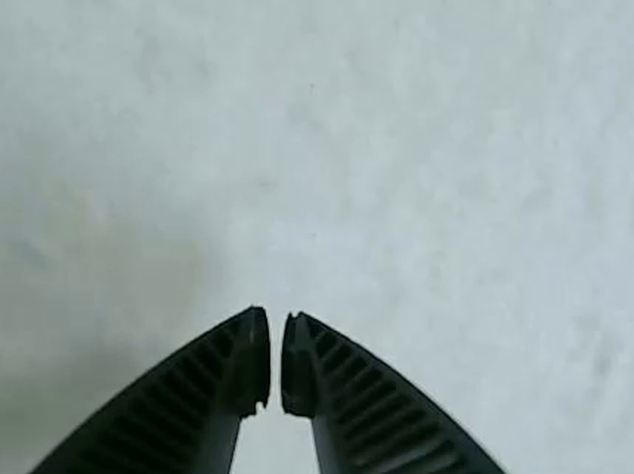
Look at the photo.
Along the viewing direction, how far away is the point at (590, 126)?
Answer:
Approx. 8.2 in.
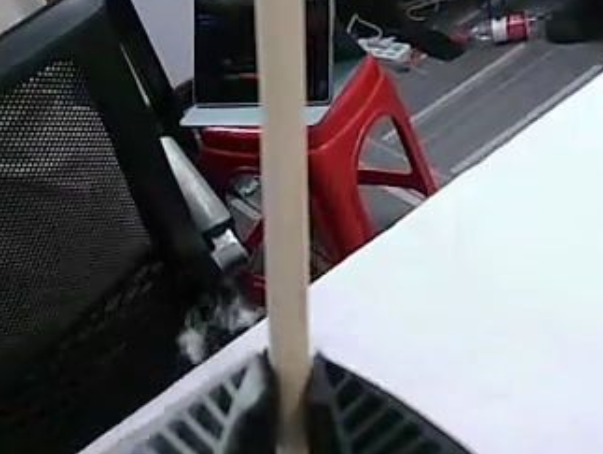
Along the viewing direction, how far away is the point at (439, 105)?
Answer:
Approx. 70.7 in.
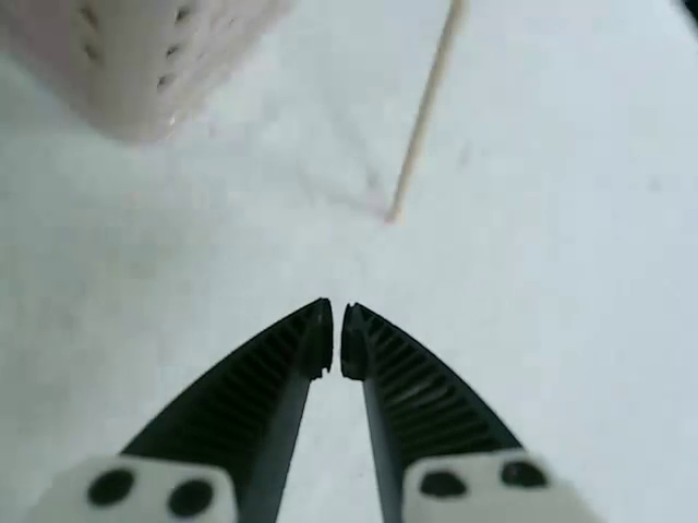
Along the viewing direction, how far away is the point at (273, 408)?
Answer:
Approx. 3.8 in.
